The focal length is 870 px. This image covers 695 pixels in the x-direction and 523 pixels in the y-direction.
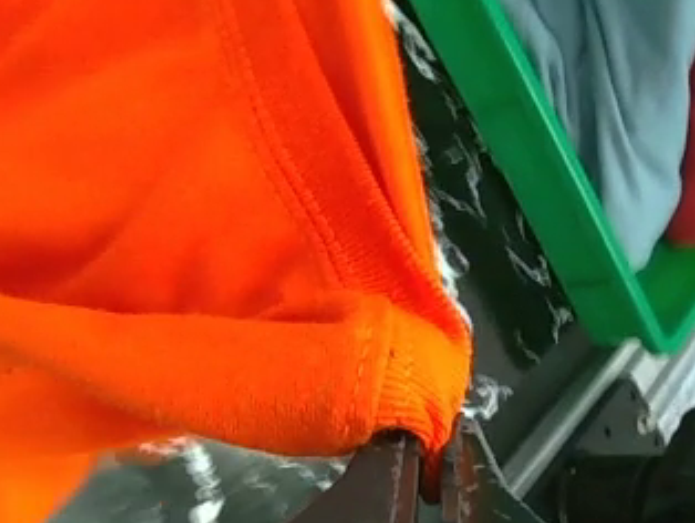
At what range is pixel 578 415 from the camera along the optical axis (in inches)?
21.53

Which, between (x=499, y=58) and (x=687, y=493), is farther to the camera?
(x=499, y=58)

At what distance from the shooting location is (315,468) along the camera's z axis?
1.405 ft

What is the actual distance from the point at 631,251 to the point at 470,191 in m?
0.11

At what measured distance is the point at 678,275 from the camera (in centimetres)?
58.3

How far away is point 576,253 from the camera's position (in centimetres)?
53.1

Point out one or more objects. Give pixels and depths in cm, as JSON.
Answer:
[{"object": "hem", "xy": [399, 373], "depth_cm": 13.9}, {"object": "green tray", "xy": [543, 158], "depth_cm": 50.9}]

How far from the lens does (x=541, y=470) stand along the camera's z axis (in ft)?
1.69

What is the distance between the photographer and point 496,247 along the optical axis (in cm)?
53.4

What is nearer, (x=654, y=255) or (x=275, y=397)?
(x=275, y=397)

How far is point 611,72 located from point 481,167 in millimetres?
98

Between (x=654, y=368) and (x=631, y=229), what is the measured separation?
0.13 m

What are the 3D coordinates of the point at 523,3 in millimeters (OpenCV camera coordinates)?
(116, -167, 566)

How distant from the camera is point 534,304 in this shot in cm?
54.6

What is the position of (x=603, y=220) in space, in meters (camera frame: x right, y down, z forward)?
(0.152, -0.024, 0.503)

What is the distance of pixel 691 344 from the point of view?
638mm

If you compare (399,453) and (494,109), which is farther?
(494,109)

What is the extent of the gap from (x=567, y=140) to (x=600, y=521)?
222 mm
